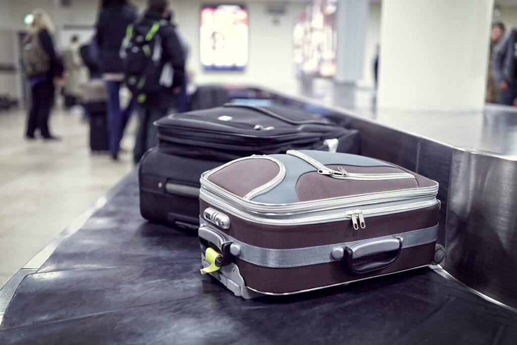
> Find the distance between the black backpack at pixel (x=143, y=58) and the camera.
approximately 452.3 centimetres
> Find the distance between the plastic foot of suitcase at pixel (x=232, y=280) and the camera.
approximately 173.5 centimetres
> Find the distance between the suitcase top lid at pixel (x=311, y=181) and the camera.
approximately 171.0 centimetres
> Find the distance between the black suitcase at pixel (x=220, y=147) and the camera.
approximately 207.0 centimetres
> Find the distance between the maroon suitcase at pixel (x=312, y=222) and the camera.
approximately 165.2 centimetres
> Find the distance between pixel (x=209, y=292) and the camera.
approximately 175.1 centimetres
